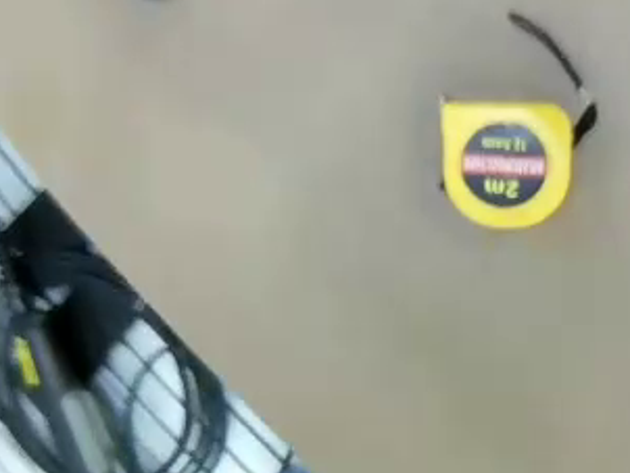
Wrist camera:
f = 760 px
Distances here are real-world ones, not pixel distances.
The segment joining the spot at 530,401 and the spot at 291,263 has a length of 0.141 metres.
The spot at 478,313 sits 0.365 metres from the camera.
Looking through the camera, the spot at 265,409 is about 0.407 metres away.
